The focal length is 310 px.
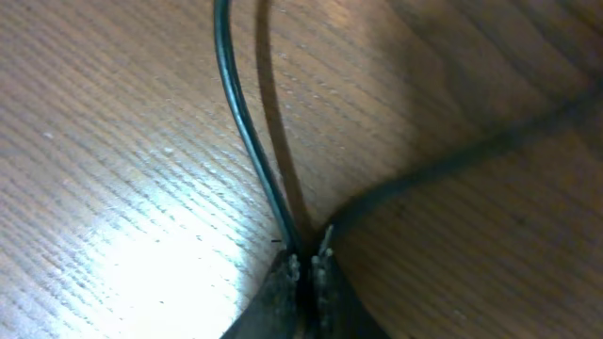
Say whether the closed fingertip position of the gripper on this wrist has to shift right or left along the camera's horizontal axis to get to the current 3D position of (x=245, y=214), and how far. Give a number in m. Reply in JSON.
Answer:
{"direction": "left", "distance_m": 0.017}

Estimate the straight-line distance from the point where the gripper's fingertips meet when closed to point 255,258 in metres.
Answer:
0.015

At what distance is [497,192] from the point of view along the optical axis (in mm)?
99

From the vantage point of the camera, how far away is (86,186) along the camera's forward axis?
100 mm

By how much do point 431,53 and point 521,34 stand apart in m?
0.030

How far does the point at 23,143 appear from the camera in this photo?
100 millimetres

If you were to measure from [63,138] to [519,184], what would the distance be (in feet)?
0.494

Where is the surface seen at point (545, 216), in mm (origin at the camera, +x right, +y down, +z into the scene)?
(81, 16, 99)

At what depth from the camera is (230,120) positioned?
100 millimetres

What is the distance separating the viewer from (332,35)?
9.9 cm

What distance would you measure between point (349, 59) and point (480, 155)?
0.053 m

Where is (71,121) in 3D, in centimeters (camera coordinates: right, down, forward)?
(-7.5, -1.5, 10.0)

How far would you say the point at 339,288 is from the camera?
6.9cm

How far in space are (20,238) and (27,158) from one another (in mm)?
27

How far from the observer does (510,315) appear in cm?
9.9

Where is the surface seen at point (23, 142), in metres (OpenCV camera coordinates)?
(-0.091, -0.008, 0.100)

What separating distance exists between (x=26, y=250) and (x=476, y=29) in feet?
0.540

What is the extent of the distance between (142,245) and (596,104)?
155 millimetres

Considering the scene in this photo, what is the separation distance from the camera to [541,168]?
99 mm

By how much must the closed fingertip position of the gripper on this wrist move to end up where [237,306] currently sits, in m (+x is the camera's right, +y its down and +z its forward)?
(-0.020, 0.010, 0.005)

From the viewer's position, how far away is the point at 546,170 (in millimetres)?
99
